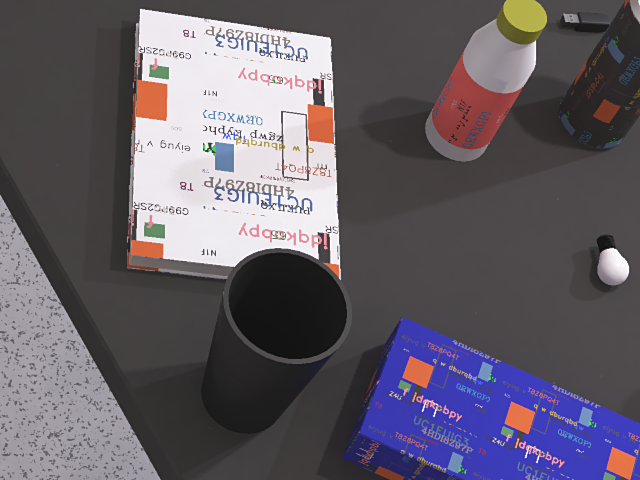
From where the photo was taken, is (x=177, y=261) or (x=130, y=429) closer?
(x=177, y=261)

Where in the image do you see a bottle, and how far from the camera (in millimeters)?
(486, 81), 1116 millimeters

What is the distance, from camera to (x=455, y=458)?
1.02m

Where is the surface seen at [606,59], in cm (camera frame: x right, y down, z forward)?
(19.6, -12.4, 116.1)

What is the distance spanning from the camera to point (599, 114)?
1.19 meters

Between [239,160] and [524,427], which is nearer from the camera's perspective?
[524,427]

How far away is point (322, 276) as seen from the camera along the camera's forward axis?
3.199 feet

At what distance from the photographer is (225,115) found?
1.13 m

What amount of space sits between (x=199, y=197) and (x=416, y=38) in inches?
9.45

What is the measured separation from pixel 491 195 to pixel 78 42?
0.30 metres

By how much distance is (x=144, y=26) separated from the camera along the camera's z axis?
3.789 ft

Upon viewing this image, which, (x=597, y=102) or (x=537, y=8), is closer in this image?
(x=537, y=8)

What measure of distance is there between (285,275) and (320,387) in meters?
0.10

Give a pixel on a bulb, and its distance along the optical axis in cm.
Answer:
[611,262], 114.9 cm

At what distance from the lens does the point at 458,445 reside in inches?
40.23

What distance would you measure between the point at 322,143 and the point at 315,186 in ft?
0.12

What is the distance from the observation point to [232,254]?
1.08m

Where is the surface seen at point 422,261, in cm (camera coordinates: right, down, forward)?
(6.9, 1.4, 113.3)

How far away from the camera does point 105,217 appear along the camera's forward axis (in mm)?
1085
